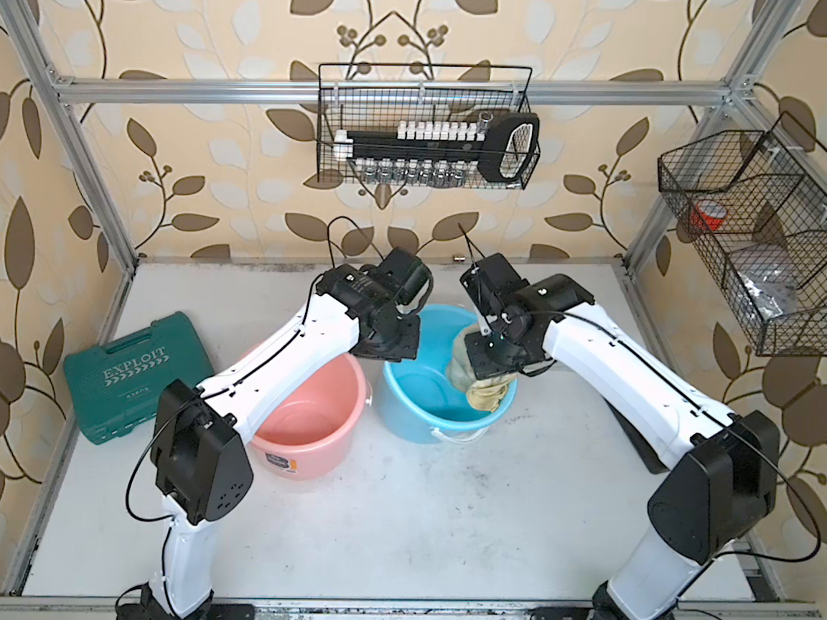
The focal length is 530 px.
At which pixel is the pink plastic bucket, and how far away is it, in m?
(309, 438), 0.762 m
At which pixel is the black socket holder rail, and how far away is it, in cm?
(506, 144), 85.0 cm
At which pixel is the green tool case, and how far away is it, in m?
(115, 387), 0.961 m
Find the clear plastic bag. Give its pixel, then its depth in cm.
(772, 288), 73.8 cm
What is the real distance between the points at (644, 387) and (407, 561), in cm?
48.8
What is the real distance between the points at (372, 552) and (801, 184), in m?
0.835
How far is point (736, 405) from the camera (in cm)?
95.1
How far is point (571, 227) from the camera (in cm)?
118.5
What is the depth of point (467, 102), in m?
0.930
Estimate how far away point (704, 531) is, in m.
0.458
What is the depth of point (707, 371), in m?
1.023
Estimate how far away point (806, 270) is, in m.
0.747
